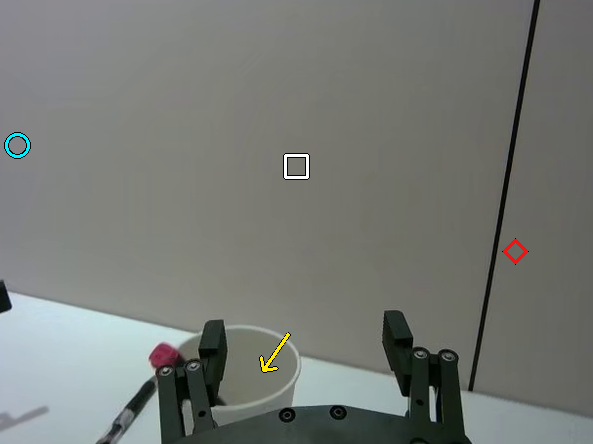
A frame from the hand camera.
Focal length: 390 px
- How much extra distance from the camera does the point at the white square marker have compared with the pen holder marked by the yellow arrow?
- Something like 0.100 metres.
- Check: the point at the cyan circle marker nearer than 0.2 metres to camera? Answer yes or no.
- No
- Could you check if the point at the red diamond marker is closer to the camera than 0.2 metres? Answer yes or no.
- No
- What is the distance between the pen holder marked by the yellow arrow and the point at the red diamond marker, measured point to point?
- ~0.242 metres
